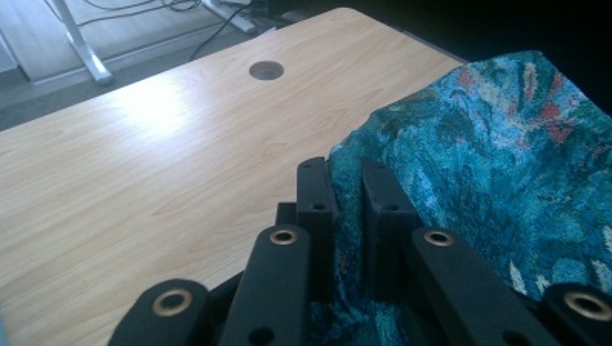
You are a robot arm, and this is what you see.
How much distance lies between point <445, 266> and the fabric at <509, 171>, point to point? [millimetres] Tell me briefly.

The distance of point <445, 266> from the fabric at <509, 171> is about 77 mm.

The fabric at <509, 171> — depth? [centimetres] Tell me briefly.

From the lens, the fabric at <509, 171> is about 11.9 cm away.

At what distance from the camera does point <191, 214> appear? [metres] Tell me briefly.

The camera is separated from point <191, 214> by 0.315 m.

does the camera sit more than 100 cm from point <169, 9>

yes

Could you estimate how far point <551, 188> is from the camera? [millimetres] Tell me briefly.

From the viewpoint of this photo, point <551, 188> is 114 mm away.

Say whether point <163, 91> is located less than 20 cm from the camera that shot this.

no

